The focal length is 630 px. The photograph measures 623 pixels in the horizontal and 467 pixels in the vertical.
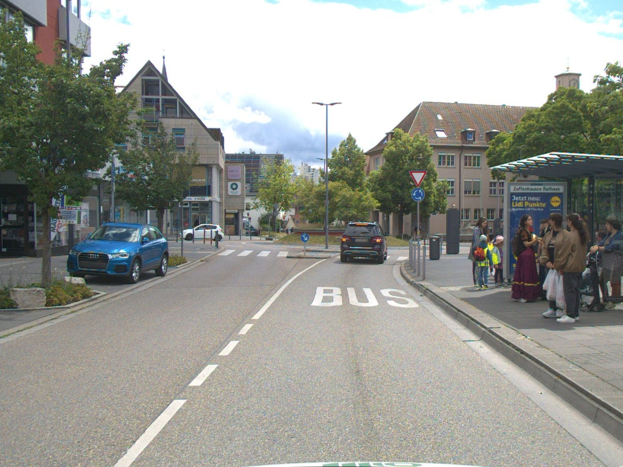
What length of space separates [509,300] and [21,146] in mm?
10585

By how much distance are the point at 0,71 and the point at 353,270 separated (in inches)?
535

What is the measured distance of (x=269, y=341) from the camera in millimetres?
8626

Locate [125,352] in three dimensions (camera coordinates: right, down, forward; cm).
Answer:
(-235, 145, 811)

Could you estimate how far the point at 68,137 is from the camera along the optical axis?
14568mm

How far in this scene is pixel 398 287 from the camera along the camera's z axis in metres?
16.9

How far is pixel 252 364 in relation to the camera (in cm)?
720

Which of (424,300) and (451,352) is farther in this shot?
(424,300)

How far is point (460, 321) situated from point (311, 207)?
39584 millimetres

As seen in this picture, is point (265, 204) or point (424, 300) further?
point (265, 204)

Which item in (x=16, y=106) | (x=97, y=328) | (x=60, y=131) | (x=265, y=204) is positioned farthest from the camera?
(x=265, y=204)

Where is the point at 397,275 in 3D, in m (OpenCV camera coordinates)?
(2.93, 1.36, 21.34)

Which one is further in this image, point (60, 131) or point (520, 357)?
point (60, 131)

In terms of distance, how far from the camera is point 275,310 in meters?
11.7

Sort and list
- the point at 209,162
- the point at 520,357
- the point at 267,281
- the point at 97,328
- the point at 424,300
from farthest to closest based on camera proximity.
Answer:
the point at 209,162
the point at 267,281
the point at 424,300
the point at 97,328
the point at 520,357

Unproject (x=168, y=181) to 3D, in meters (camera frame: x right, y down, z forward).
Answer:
(-5.50, -1.93, 24.55)

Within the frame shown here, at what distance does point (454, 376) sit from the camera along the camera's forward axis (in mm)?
6731

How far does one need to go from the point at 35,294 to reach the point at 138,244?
5637mm

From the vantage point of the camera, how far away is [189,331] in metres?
9.51

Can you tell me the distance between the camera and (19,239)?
28140 millimetres

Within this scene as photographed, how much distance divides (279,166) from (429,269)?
5669cm

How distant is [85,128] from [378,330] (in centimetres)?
763

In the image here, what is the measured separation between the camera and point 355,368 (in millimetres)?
7134
